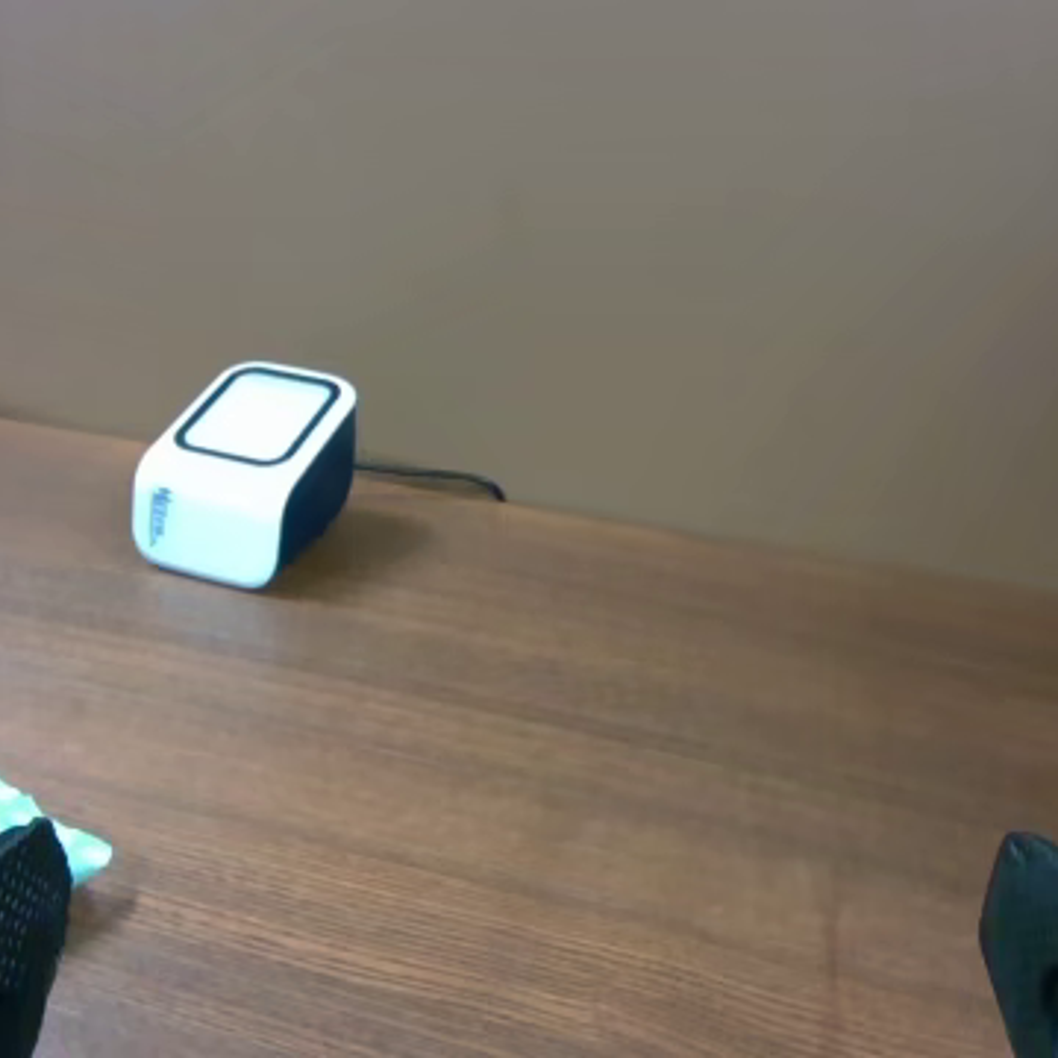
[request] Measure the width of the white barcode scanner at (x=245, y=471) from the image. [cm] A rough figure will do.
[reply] 11 cm
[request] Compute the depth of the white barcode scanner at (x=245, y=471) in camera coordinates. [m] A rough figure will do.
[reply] 0.50 m
